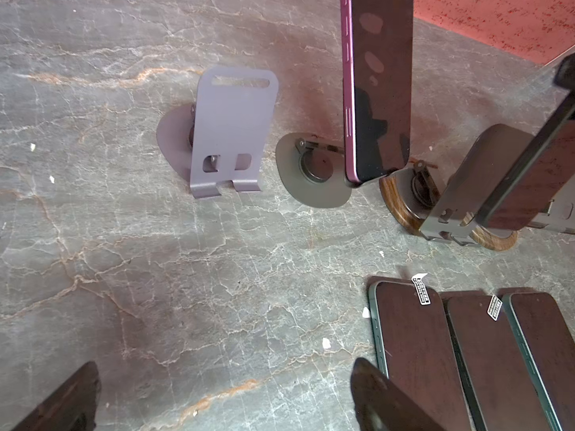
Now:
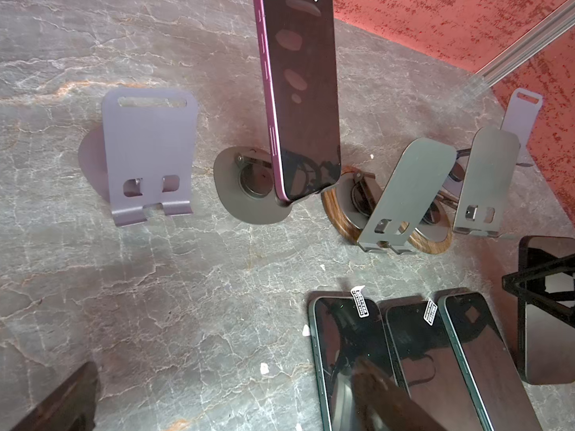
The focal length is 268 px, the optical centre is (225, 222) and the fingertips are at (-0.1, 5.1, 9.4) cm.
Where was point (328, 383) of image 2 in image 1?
[389, 364]
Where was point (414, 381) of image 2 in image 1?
[477, 373]
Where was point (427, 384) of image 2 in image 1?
[491, 378]
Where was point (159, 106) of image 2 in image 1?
[244, 86]
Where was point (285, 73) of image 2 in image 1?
[364, 55]
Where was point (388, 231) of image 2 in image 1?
[451, 222]
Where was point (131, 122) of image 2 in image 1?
[220, 100]
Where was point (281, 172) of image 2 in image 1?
[354, 152]
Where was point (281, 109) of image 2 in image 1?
[358, 91]
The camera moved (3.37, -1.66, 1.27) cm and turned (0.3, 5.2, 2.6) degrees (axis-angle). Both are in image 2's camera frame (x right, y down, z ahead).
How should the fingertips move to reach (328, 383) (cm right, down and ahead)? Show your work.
Match in image 1: (389, 364)
Lens distortion: small
Without the rotation = (389, 364) rotated by (-0.3, -5.2, -2.6) degrees = (363, 352)
Disparity in x = 363 - 328 = 35 px
Pixels from centre = 363 - 225 = 138 px
Depth = (focal length × move right - pixels from centre × move ahead) / disparity = (268 × 3.37 - 138 × 1.27) / 35 = (903.16 - 175.26) / 35 = 727.9 / 35 = 20.8 cm
Right of the camera ≈ 8.0 cm
Down from the camera ≈ 11.7 cm
Offset = (right, down, depth) - fingertips = (8.0, 11.7, 20.8) - (-0.1, 5.1, 9.4) = (8.1, 6.6, 11.4) cm
If I closed now, would that point be between the fingertips? no
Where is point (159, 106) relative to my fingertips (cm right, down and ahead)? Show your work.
Match in image 1: (244, 86)
Lens distortion: small
Without the rotation = (244, 86) rotated by (-0.3, -5.2, -2.6) degrees = (214, 88)
Disparity in x = 214 - 159 = 55 px
Pixels from centre = 214 - 225 = -11 px
Depth = (focal length × move right - pixels from centre × move ahead) / disparity = (268 × 3.37 - (-11) × 1.27) / 55 = (903.16 - (-13.97)) / 55 = 917.13 / 55 = 16.7 cm
Right of the camera ≈ -4.1 cm
Down from the camera ≈ -6.8 cm
Offset = (right, down, depth) - fingertips = (-4.1, -6.8, 16.7) - (-0.1, 5.1, 9.4) = (-4.0, -11.9, 7.3) cm
If I closed now, would that point be between the fingertips? no
